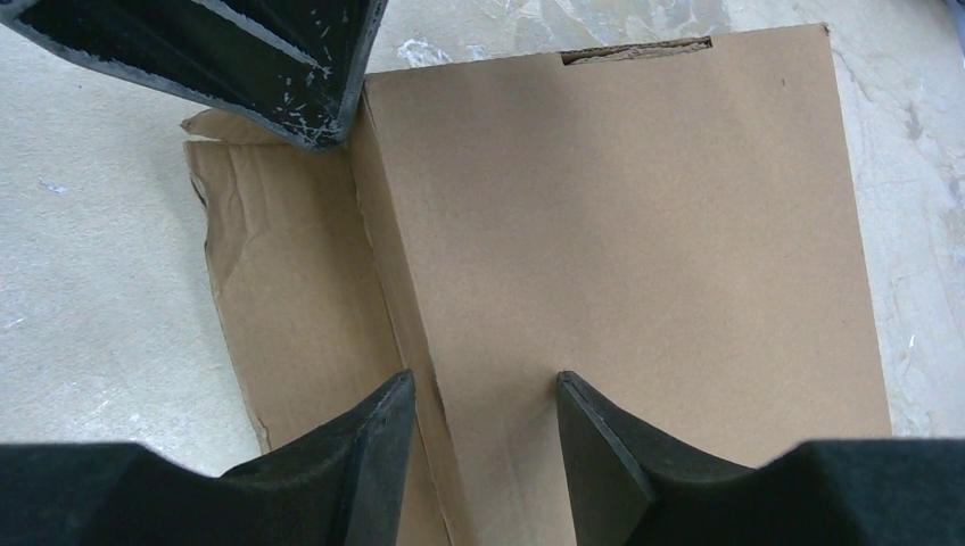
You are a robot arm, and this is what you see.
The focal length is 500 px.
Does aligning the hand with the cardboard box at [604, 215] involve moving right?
yep

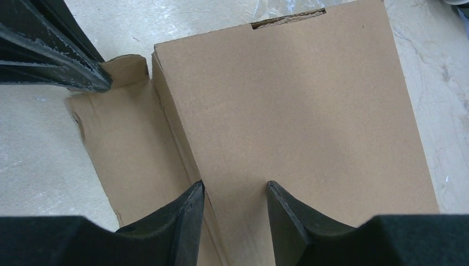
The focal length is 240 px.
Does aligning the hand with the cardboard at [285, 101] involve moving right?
yep

